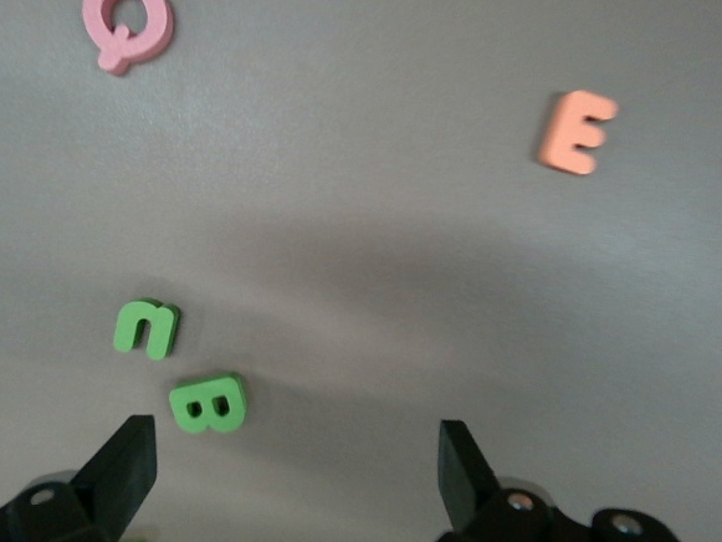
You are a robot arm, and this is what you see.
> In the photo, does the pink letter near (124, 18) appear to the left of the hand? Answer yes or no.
Yes
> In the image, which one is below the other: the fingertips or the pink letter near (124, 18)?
In the image, the fingertips are below the pink letter near (124, 18).
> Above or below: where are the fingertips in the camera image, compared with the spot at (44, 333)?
In the camera image, the fingertips are below the spot at (44, 333).
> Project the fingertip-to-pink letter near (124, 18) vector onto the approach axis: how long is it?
Counting only the direction the gripper points, the pink letter near (124, 18) is ahead of the jaw tips by 47 mm.
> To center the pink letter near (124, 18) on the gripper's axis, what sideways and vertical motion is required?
The in-plane displacement from the gripper axis to the pink letter near (124, 18) amounts to 74 mm left and 159 mm up.
